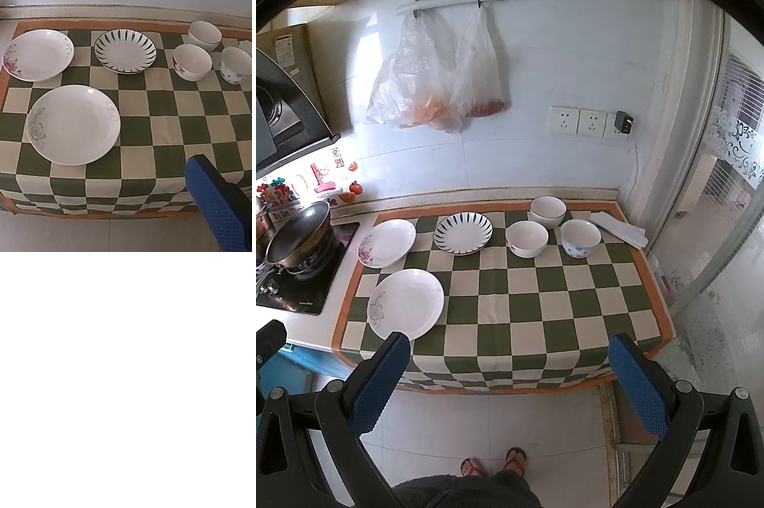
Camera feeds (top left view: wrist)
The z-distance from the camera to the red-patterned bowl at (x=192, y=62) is 71 centimeters.
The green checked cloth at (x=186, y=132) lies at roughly 62 centimeters from the camera.
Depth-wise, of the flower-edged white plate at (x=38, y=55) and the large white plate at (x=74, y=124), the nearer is the large white plate.
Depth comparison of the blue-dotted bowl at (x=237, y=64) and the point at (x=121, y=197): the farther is the blue-dotted bowl at (x=237, y=64).
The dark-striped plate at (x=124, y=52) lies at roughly 74 centimeters from the camera.
